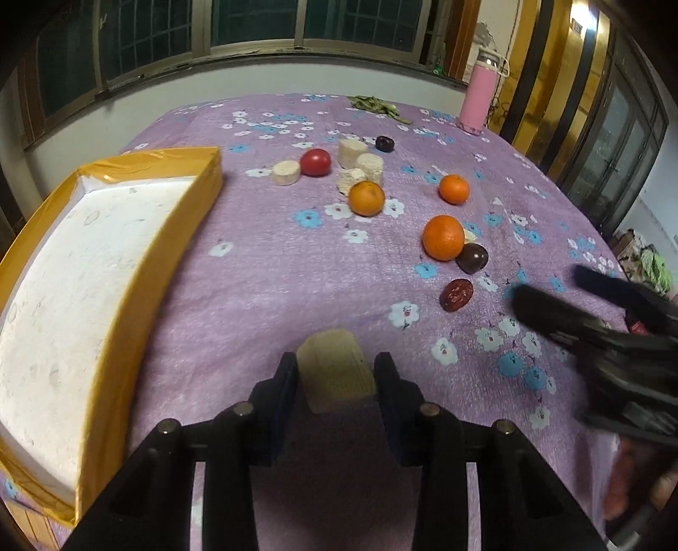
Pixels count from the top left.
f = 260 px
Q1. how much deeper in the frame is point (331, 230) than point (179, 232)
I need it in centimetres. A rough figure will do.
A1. 5 centimetres

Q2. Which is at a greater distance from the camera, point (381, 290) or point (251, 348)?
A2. point (381, 290)

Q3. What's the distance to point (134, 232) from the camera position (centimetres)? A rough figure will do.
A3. 18 centimetres

